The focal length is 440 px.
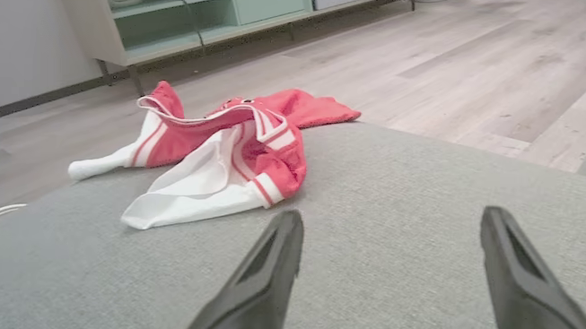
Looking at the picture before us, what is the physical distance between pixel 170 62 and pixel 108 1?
64.8 cm

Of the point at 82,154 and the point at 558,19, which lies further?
the point at 558,19

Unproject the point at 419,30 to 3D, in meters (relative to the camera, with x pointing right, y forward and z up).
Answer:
(0.720, 2.484, 0.776)

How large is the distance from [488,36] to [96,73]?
1918mm

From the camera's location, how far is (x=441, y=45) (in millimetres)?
2155

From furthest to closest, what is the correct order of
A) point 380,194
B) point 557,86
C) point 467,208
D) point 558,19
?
point 558,19
point 557,86
point 380,194
point 467,208

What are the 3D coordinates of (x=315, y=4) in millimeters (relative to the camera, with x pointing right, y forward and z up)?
(125, 2429, 858)

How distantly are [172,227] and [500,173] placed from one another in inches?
11.26

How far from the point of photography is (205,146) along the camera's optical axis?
407 mm

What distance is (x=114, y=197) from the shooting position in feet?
1.514

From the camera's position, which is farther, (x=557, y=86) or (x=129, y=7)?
(x=129, y=7)

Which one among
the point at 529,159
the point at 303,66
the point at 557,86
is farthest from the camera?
the point at 303,66

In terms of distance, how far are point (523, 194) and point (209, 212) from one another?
257 mm

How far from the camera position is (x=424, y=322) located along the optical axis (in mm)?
236

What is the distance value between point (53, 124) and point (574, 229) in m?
1.967

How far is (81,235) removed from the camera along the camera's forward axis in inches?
16.13

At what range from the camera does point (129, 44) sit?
6.631ft

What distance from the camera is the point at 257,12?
2.246 metres

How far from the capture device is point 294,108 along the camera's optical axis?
61.3 cm

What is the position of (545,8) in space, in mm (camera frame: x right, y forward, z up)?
(1601, 2619, 1017)

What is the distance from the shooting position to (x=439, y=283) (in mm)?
258

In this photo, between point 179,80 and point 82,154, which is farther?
point 179,80

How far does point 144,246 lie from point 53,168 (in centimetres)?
130.3
